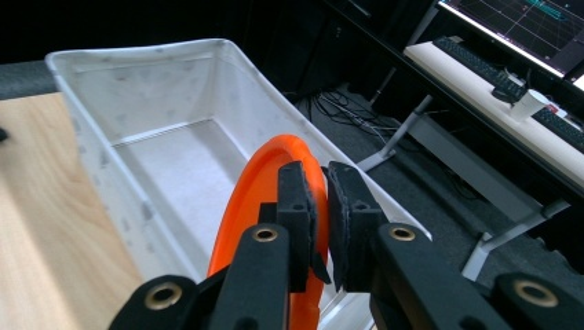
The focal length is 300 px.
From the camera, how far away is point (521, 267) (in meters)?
1.711

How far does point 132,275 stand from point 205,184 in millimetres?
188

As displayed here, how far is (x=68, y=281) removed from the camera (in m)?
0.386

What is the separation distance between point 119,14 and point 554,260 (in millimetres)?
2758

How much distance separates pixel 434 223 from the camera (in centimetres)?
168.9

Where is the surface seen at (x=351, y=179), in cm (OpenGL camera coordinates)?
(1.9, -0.5, -9.5)

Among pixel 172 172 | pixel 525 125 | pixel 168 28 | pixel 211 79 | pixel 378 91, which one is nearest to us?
pixel 172 172

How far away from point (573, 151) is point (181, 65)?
4.301 ft

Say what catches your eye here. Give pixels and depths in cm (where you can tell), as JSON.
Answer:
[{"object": "orange plate", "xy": [258, 198]}, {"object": "bin", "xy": [103, 138], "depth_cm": 31.2}]

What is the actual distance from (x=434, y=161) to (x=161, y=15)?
186.5cm

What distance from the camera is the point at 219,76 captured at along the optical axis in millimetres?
579

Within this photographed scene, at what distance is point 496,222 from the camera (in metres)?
1.864

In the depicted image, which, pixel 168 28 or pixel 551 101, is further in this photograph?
pixel 168 28

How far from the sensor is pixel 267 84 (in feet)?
1.667

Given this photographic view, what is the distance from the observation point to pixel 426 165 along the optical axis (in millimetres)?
2021

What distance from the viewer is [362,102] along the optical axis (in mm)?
2279

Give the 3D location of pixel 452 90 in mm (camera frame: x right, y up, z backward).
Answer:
(558, 259, -1032)

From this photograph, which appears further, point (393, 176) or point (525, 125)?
point (393, 176)
